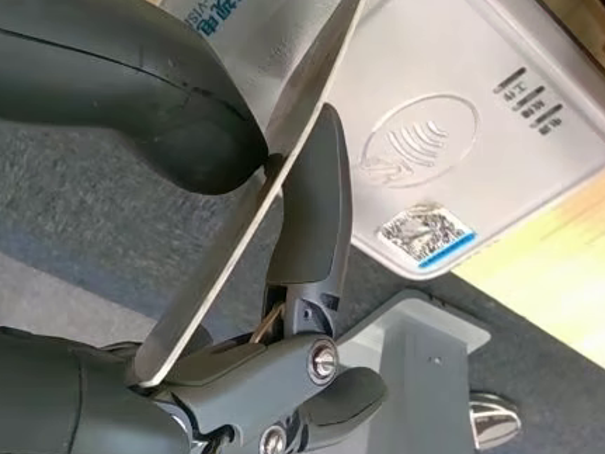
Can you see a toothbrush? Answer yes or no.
No.
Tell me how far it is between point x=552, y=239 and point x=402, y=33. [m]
0.138
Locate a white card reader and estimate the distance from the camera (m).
x=458, y=82, 0.168 m
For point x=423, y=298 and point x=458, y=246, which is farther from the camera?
point x=423, y=298
